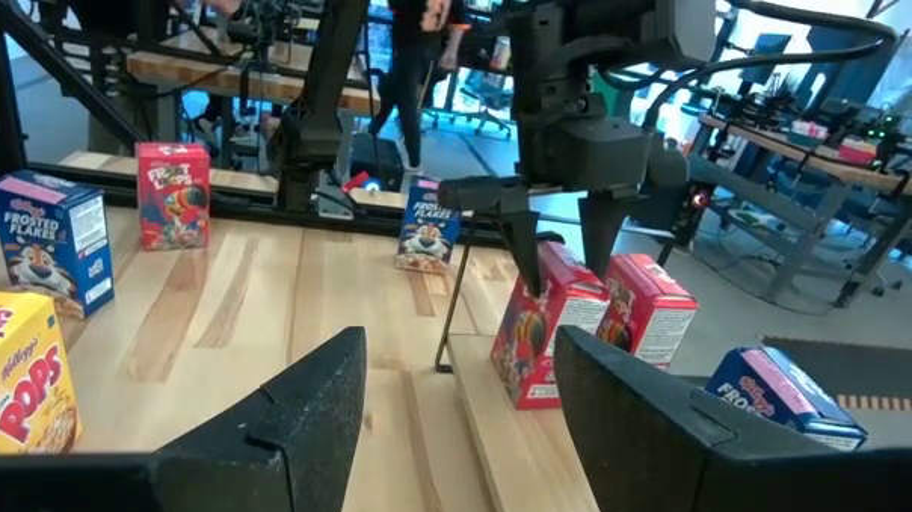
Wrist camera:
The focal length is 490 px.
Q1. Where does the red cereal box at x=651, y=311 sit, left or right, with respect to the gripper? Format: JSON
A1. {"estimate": "right"}

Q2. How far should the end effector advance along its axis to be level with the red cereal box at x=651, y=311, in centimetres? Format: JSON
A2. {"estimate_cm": 24.1}

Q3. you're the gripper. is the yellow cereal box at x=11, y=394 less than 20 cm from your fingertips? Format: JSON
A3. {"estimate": false}

